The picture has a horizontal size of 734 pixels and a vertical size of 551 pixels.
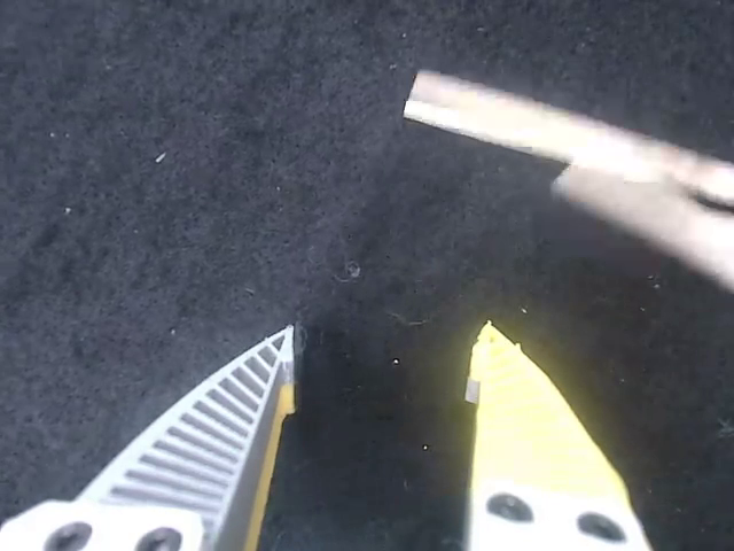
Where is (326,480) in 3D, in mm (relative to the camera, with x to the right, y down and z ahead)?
(-9, 44, 111)

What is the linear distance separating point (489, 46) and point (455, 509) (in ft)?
0.33

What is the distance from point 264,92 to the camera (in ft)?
0.36

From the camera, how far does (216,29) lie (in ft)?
0.36

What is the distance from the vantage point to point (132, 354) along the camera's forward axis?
0.11 m

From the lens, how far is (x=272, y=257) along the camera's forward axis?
0.361 feet

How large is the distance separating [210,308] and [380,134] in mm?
51

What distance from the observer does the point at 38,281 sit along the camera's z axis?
0.11 metres

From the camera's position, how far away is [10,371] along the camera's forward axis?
0.359 ft

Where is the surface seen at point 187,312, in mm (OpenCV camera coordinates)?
(-38, 8, 110)

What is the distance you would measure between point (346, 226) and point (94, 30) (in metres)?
0.07

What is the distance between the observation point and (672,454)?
0.11 meters

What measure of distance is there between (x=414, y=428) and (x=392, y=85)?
7.3cm

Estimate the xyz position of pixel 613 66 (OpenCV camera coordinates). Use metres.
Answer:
(0.053, -0.045, 0.112)

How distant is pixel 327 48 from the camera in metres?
0.11

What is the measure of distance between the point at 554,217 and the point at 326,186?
0.05 meters

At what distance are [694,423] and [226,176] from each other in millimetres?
114

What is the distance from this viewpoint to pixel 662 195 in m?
0.11
